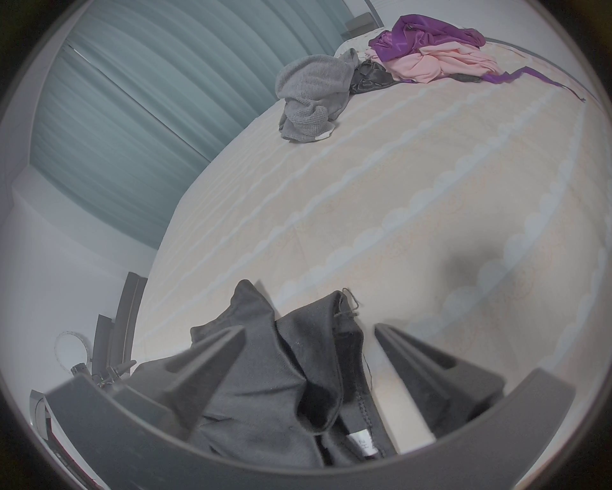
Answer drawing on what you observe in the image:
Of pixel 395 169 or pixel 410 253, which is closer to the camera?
pixel 410 253

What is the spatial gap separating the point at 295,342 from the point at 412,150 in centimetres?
20.6

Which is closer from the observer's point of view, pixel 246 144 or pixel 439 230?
pixel 439 230

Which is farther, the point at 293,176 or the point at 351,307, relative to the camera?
the point at 293,176

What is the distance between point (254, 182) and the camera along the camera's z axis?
303 millimetres

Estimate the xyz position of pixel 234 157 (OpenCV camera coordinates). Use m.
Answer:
(-0.274, -0.339, 0.563)

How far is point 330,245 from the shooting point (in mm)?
146

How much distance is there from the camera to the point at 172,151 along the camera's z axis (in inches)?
43.24

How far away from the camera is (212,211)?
38.6 cm

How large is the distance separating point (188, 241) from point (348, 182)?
456mm

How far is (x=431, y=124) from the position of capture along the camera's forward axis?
13.6 centimetres

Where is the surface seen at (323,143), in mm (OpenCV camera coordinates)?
(28, -157, 232)

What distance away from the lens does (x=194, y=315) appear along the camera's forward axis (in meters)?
0.227

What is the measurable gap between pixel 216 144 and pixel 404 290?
164.8cm

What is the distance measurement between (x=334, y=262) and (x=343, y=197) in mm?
69

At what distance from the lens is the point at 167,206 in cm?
149.8

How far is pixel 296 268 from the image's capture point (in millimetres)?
155

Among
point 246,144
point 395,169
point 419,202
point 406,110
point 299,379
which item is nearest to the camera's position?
point 299,379

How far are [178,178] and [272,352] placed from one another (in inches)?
73.41

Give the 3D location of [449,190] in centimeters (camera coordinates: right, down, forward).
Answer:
(11.6, -4.4, 10.3)

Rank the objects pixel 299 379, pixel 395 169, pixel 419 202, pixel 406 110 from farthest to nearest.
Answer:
1. pixel 406 110
2. pixel 395 169
3. pixel 419 202
4. pixel 299 379

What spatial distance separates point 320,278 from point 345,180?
10.8 cm

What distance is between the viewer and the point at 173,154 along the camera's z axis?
3.675ft
